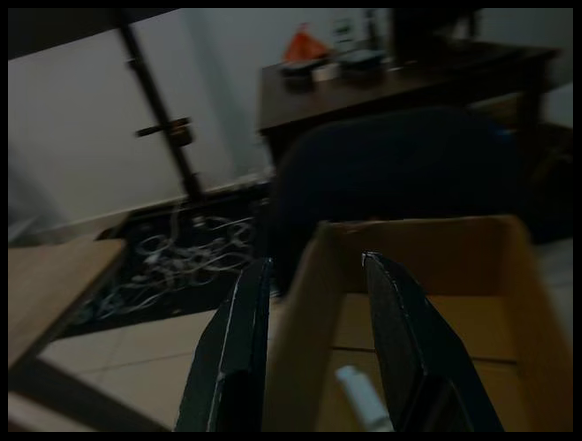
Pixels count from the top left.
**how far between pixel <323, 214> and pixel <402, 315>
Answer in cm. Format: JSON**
{"value_cm": 56.3}

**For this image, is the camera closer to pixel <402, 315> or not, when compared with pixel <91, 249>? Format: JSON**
{"value": true}

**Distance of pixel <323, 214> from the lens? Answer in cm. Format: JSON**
{"value_cm": 63.9}

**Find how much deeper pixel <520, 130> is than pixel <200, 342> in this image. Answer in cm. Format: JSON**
{"value_cm": 80.7}

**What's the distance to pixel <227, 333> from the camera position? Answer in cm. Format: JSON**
{"value_cm": 7.5}

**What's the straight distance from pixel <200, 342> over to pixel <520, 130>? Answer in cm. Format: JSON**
{"value_cm": 102.1}

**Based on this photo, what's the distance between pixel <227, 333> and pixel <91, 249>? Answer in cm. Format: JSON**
{"value_cm": 48.7}

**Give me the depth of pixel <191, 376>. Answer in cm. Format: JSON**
{"value_cm": 6.7}

